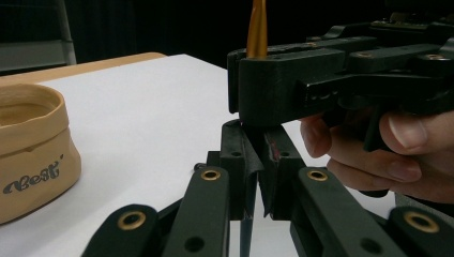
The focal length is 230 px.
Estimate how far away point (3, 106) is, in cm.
18.3
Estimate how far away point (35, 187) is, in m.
0.167
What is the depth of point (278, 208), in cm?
7.0
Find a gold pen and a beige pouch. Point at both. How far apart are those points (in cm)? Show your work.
Gold pen: at (257, 29), depth ≈ 8.7 cm
Beige pouch: at (32, 155), depth ≈ 15.8 cm
Offset in the image plane ≈ 15.5 cm
Depth offset = 15.8 - 8.7 = 7.1 cm
Straight-line distance = √(offset in the image plane² + depth offset²) = √(15.5² + 7.1²) = 17.0 cm
